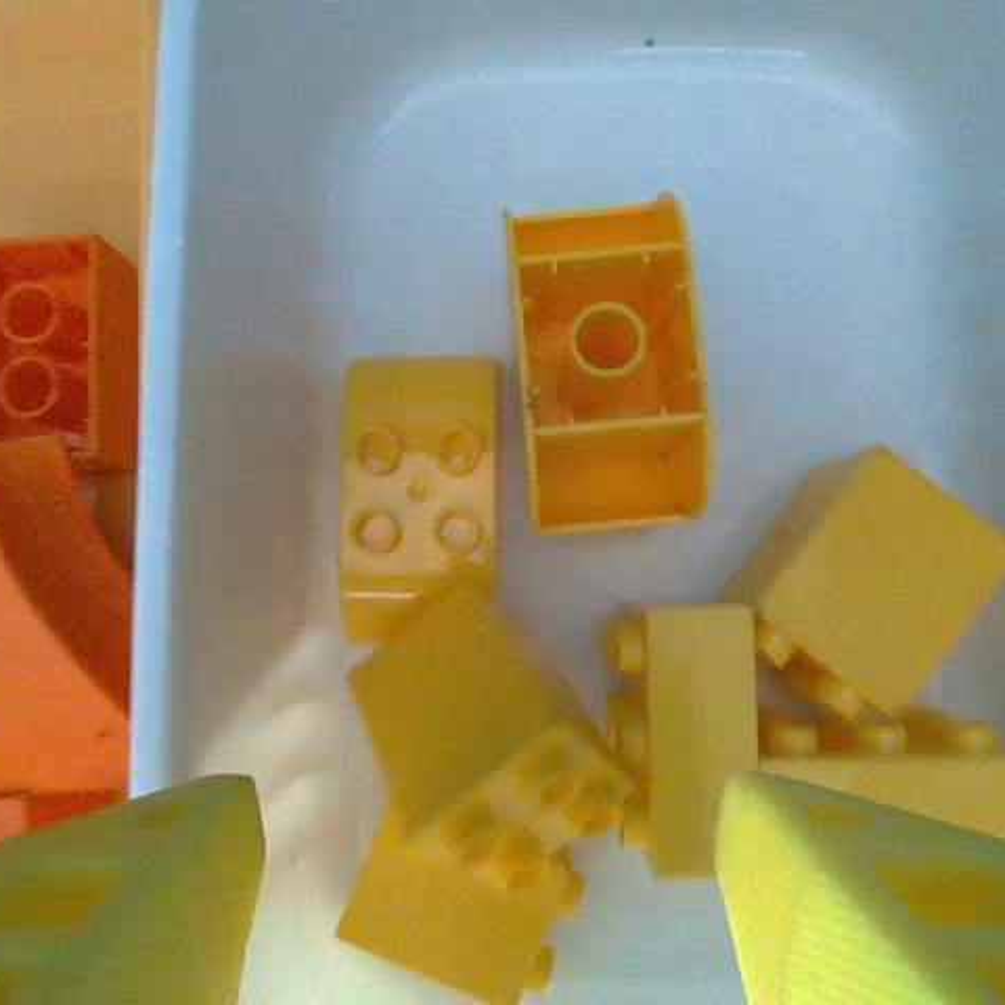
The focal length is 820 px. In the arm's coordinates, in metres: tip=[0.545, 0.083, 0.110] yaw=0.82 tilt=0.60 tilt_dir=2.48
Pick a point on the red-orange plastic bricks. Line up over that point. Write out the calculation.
Red-orange plastic bricks: pixel (45, 348)
Going straight down, the gripper lands at: (504, 755)
Error right in the picture ≈ -0.098 m
Error up in the picture ≈ 0.081 m
Picture right, in the arm's axes = (cos(yaw), sin(yaw)) = (cos(0.82), sin(0.82)) = (0.682, 0.731)
Picture up, in the arm's axes = (-sin(yaw), cos(yaw)) = (-0.731, 0.682)
Move = error right × picture right + error up × picture up = -0.098 × (0.682, 0.731) + 0.081 × (-0.731, 0.682) = (-0.126, -0.016) m
New position = tip + move = (0.545, 0.083) + (-0.126, -0.016) = (0.419, 0.067) m
Length of the move = √((-0.126)² + (-0.016)²) = 0.127 m
Lined up already (within 0.02 m)? 0.127 ≥ 0.02, so no
